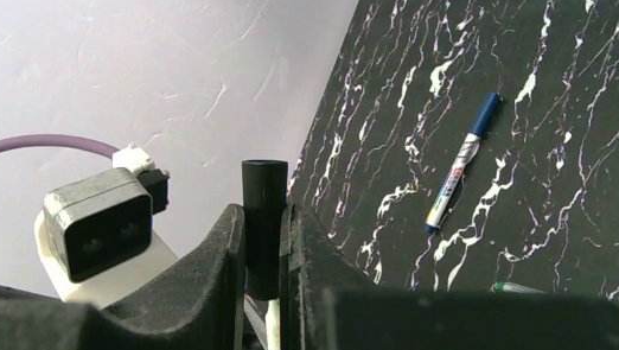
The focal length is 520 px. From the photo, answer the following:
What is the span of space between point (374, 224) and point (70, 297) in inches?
15.10

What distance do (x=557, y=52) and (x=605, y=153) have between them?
0.11 m

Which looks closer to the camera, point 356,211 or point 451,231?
point 451,231

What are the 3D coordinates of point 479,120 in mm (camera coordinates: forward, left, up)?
(470, -154, 50)

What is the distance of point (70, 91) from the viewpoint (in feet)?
2.20

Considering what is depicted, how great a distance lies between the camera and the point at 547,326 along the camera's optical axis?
34mm

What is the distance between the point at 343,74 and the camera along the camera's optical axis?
751 mm

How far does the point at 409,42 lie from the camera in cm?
62.7

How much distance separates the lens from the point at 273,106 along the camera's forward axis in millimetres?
791

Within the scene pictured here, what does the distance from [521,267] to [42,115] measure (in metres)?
0.59

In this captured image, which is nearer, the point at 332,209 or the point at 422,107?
the point at 422,107

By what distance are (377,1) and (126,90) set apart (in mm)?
376

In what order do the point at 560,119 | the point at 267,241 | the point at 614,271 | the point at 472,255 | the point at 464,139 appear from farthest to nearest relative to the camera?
the point at 464,139
the point at 472,255
the point at 560,119
the point at 614,271
the point at 267,241

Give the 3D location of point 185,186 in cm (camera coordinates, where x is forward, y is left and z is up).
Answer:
(75.7, 18.4, -1.7)

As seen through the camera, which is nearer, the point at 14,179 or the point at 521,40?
the point at 521,40

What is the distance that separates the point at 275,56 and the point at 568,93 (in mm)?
466

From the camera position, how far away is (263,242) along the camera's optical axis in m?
0.14

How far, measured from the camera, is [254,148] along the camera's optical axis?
0.79 m

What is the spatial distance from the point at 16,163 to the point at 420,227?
51.9cm

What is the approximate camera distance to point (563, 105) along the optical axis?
0.41 m

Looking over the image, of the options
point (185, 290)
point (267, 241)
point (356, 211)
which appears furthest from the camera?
point (356, 211)

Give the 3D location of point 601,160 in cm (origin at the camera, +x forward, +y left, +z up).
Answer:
(36.7, -20.7, 1.0)

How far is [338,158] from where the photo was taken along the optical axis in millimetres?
687
